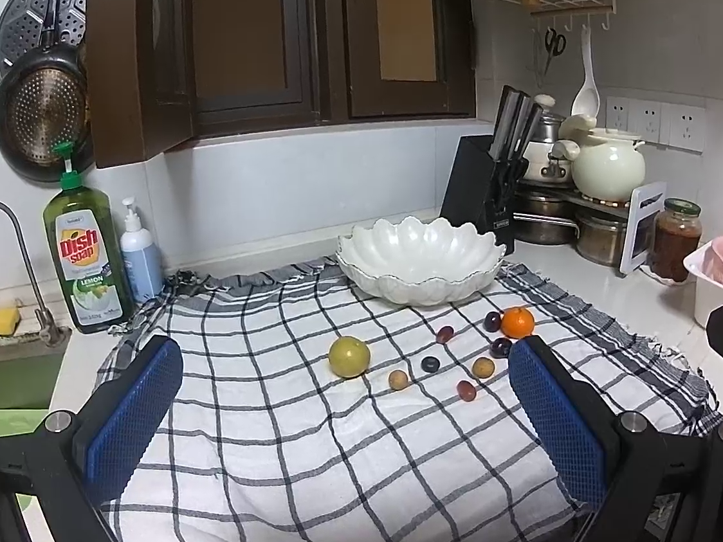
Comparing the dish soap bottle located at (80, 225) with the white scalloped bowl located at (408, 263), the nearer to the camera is the dish soap bottle.
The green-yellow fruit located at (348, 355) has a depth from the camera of 42.8cm.
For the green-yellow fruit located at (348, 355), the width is 4.7cm.
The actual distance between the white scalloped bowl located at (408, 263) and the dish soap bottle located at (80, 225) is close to 56.0cm.
